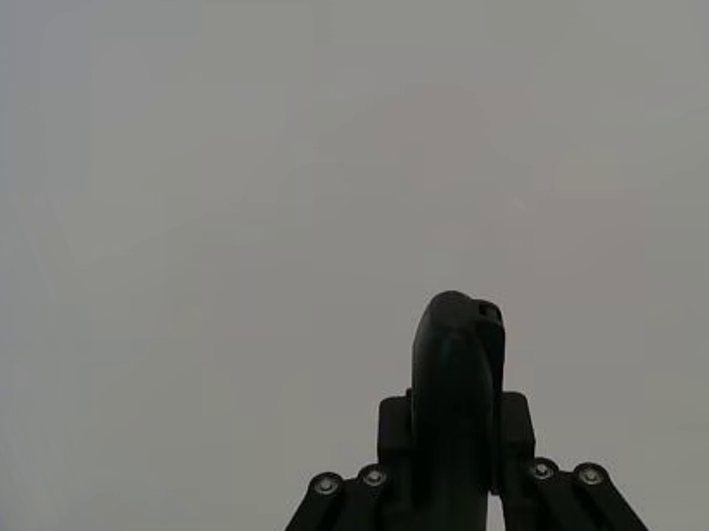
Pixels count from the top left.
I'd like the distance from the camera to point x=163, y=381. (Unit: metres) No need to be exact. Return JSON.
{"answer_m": 0.67}
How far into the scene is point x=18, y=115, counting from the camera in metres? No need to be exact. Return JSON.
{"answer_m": 0.66}
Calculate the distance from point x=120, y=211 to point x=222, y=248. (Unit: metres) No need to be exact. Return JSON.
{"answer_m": 0.11}
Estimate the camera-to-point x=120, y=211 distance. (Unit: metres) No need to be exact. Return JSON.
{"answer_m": 0.64}
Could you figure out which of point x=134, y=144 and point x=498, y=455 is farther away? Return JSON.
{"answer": "point x=134, y=144"}
